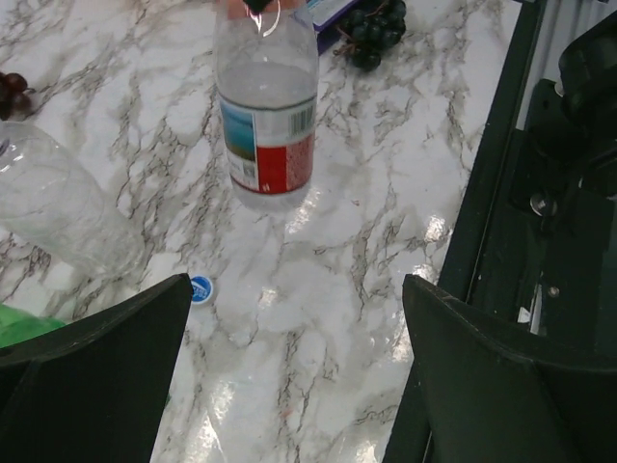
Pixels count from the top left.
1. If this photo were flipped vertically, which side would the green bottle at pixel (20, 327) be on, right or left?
left
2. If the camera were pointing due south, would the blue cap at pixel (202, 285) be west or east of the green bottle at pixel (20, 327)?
west
